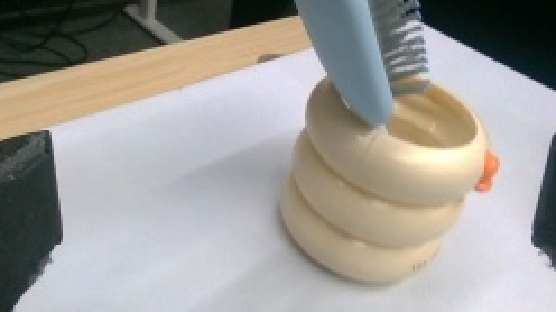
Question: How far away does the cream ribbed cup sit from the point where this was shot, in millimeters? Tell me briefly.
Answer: From where the picture was taken, the cream ribbed cup is about 250 millimeters away.

